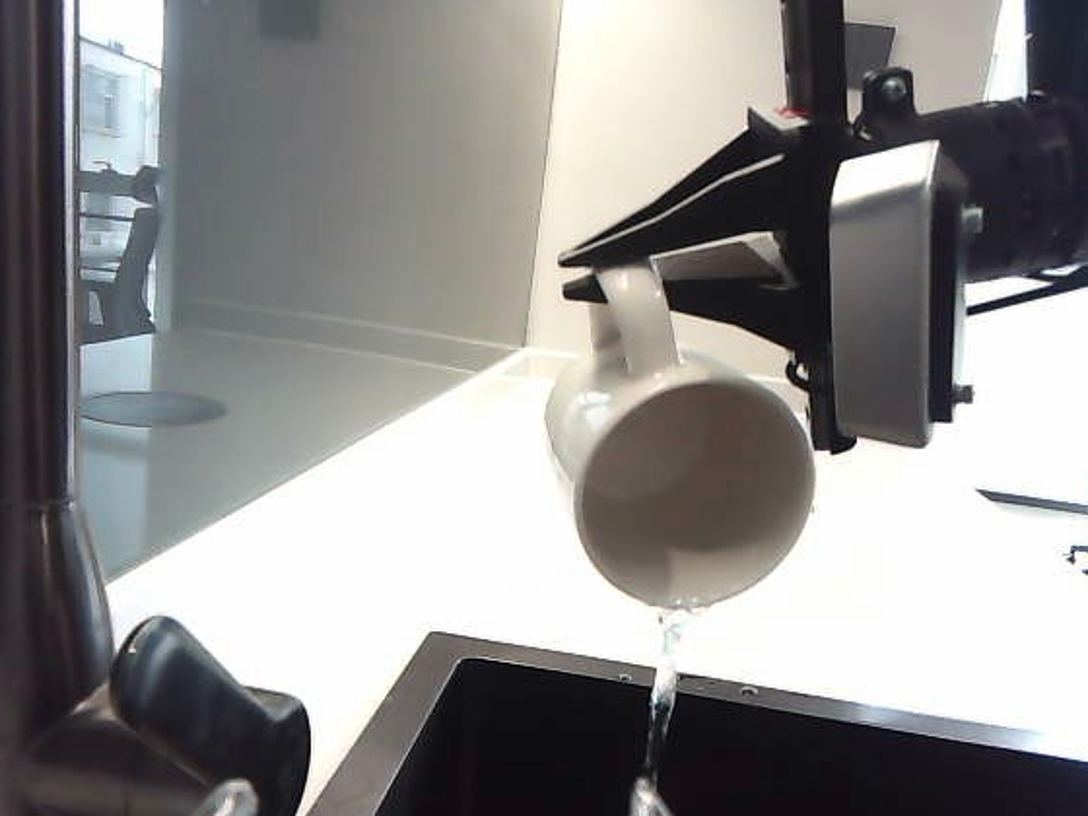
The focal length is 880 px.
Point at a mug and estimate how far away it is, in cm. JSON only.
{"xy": [684, 457], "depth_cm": 34.5}
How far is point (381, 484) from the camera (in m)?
0.717
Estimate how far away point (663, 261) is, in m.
0.331
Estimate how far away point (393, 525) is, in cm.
68.3
